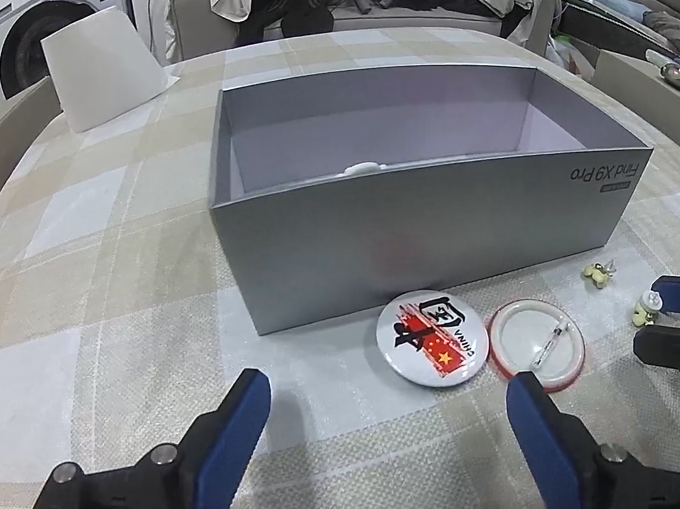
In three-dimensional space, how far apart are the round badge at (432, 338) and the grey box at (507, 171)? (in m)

0.064

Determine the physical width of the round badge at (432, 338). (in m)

0.042

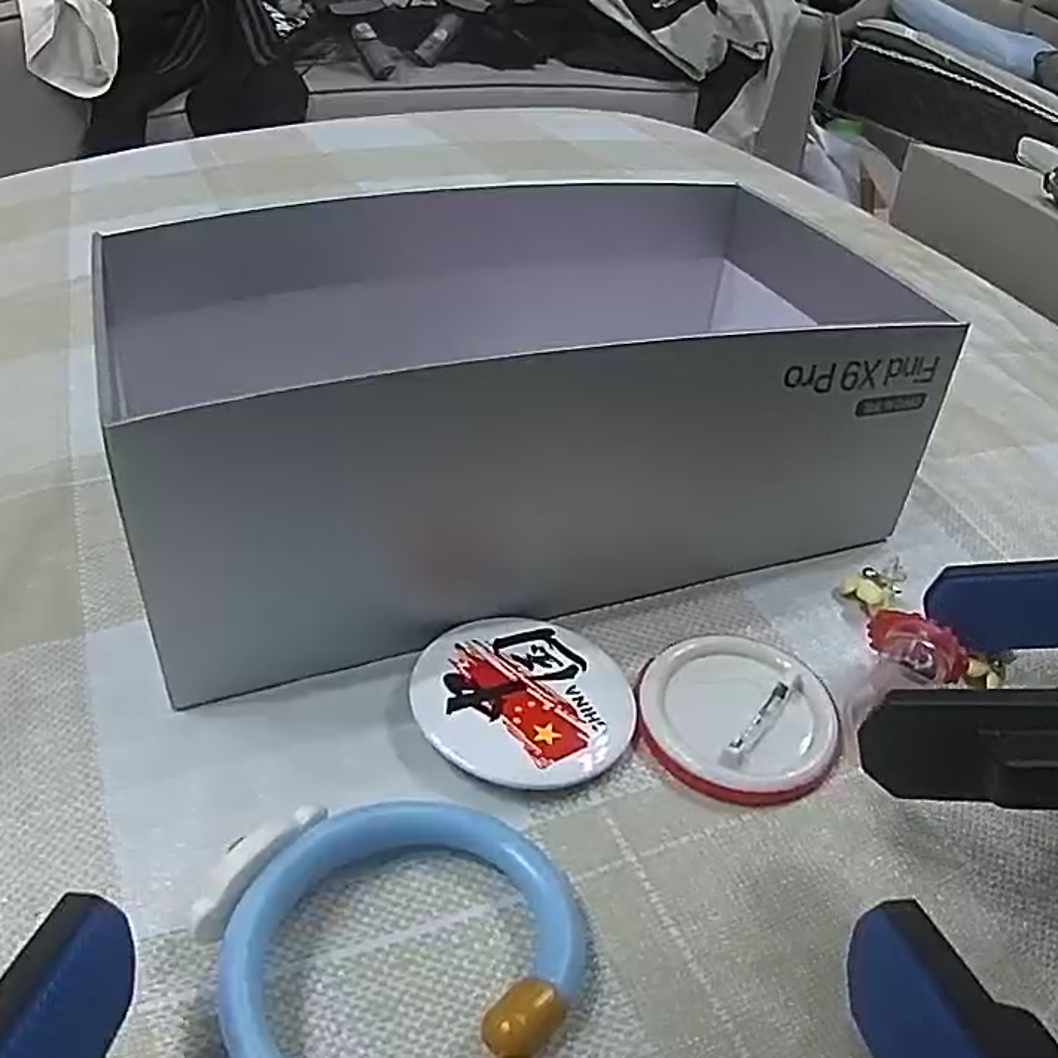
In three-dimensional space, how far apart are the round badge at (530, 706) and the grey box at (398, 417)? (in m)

0.057

